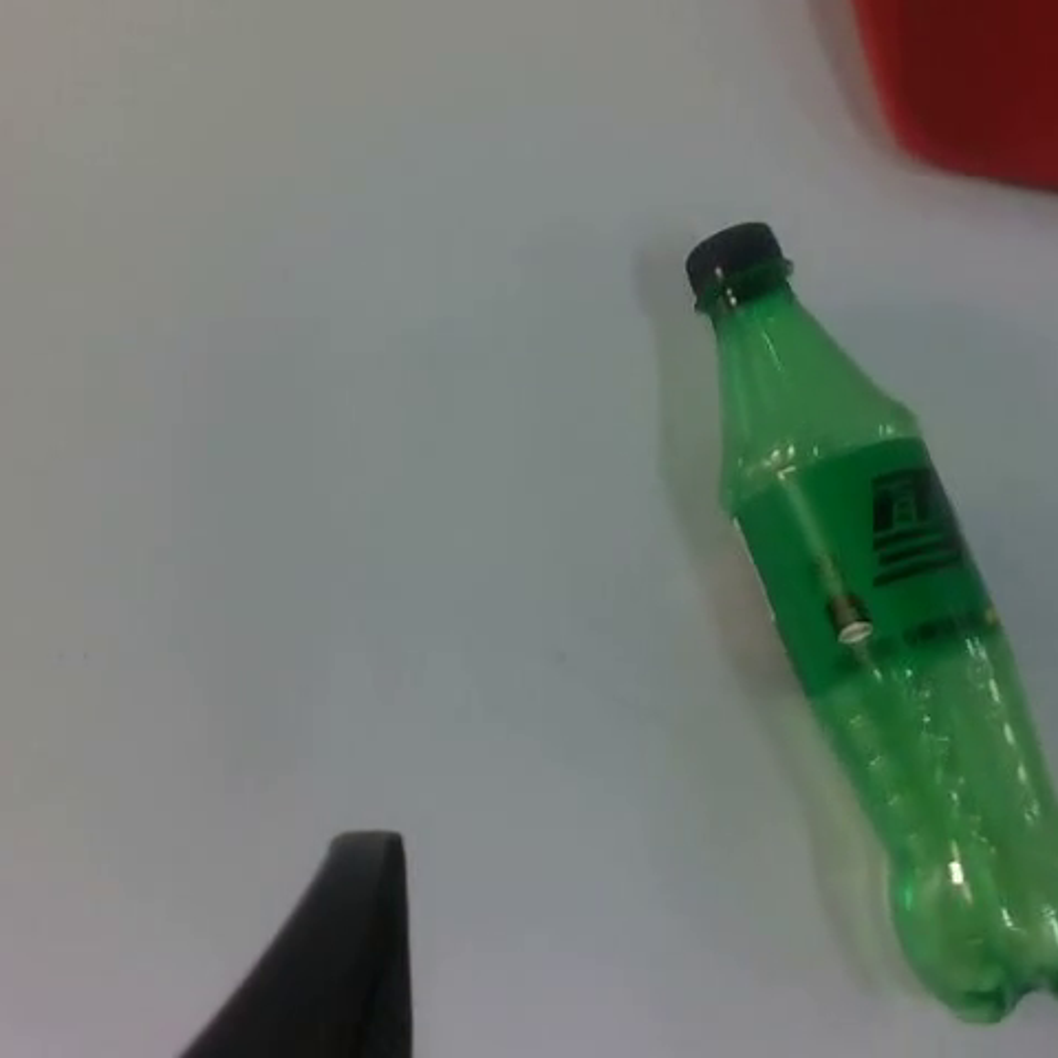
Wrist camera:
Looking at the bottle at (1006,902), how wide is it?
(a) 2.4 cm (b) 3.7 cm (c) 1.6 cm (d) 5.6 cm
d
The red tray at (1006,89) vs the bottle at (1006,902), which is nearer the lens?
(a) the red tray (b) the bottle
b
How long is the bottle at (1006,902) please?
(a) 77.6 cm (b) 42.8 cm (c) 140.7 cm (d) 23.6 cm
d
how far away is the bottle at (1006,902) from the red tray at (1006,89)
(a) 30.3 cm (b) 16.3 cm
a
